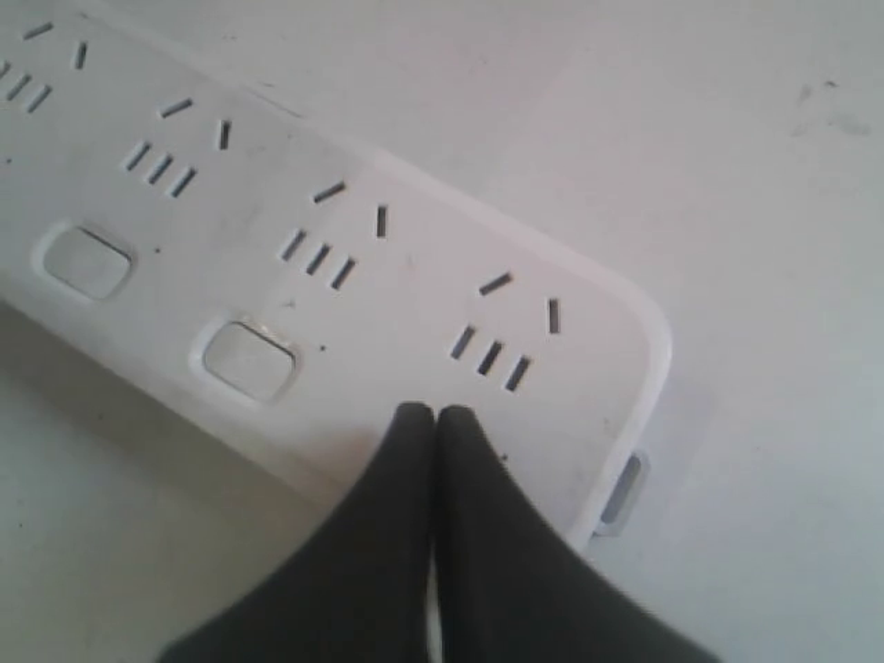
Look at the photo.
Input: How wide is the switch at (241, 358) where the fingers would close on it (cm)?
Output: 1.0 centimetres
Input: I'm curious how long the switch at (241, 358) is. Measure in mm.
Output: 16 millimetres
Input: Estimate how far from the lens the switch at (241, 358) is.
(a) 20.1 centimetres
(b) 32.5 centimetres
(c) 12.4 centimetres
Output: (c)
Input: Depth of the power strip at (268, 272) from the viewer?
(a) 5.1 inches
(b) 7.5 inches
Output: (a)
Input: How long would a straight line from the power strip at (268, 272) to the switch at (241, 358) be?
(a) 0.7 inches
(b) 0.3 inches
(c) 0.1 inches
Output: (a)
